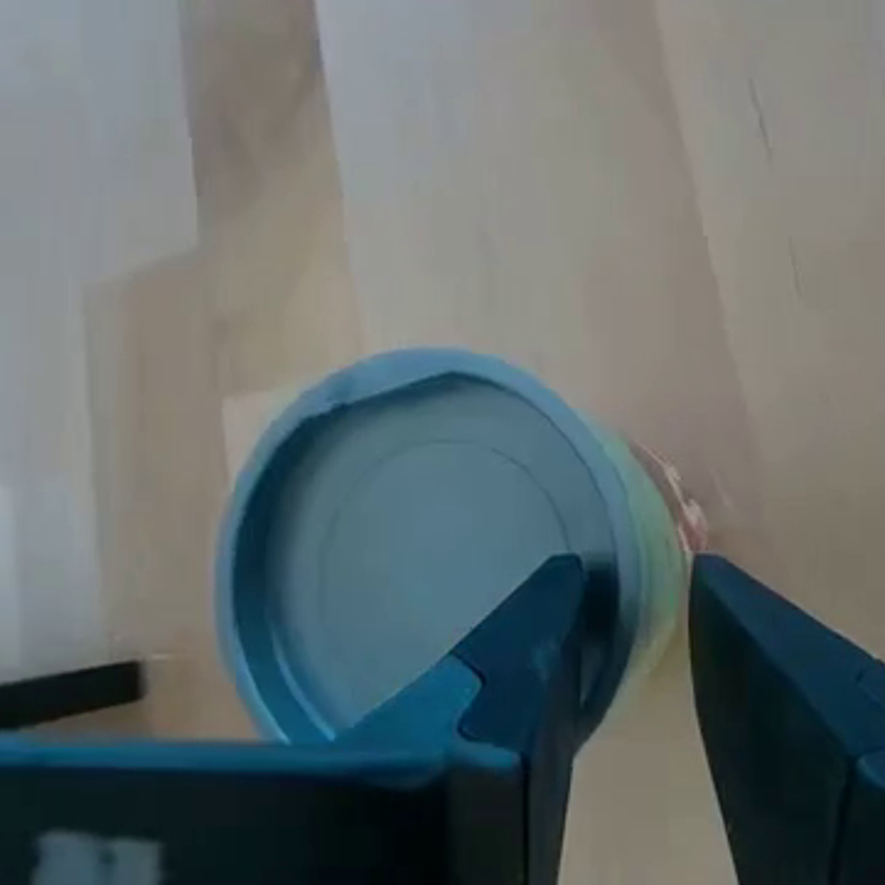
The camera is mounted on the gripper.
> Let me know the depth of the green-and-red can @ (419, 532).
124 millimetres.
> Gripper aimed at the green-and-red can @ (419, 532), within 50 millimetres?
Yes.
